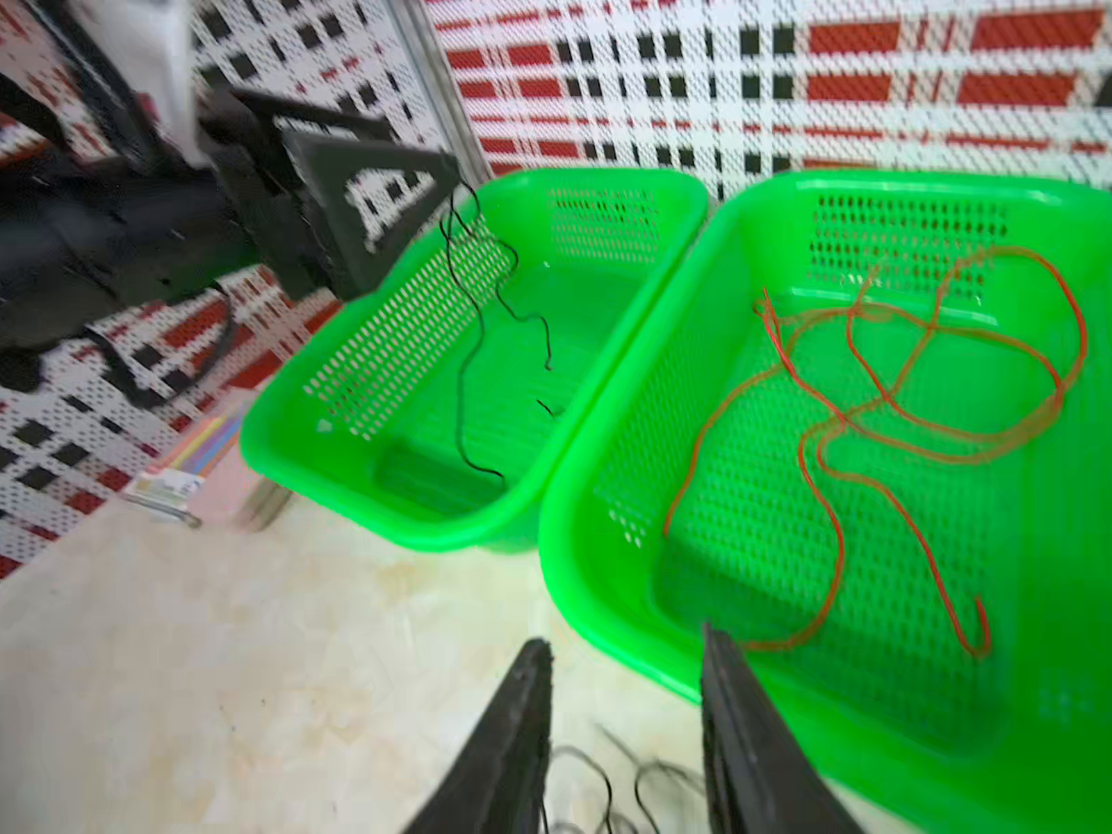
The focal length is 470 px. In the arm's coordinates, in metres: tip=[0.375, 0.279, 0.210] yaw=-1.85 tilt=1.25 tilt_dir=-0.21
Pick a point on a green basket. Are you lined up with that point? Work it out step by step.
Green basket: pixel (1110, 725)
Where the gripper would land if lowered vertically: (699, 807)
Gap right in the picture ≈ 0.160 m
Gap up in the picture ≈ 0.012 m
Picture right, in the arm's axes = (cos(yaw), sin(yaw)) = (cos(-1.85), sin(-1.85)) = (-0.276, -0.961)
Picture up, in the arm's axes = (-sin(yaw), cos(yaw)) = (0.961, -0.276)
Move = gap right · picture right + gap up · picture up = 0.160 · (-0.276, -0.961) + 0.012 · (0.961, -0.276) = (-0.033, -0.157) m
New position = tip + move = (0.375, 0.279) + (-0.033, -0.157) = (0.342, 0.122) m
Length of the move = √((-0.033)² + (-0.157)²) = 0.160 m
Lined up (within 0.02 m)? 0.160 ≥ 0.02, so no
